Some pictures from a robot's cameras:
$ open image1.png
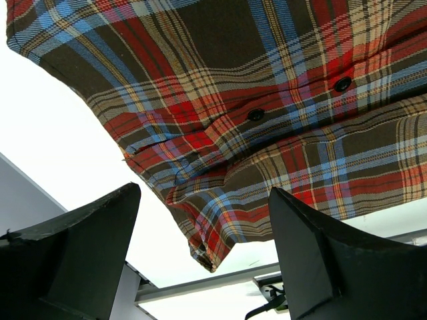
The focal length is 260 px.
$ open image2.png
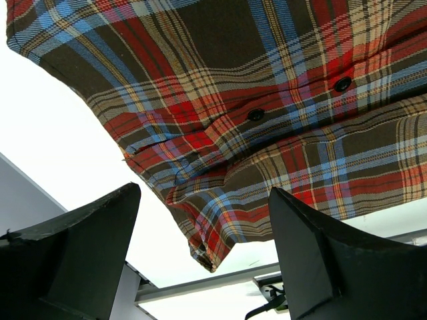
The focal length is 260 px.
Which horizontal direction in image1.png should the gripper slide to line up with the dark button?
right
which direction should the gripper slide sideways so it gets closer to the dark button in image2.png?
right
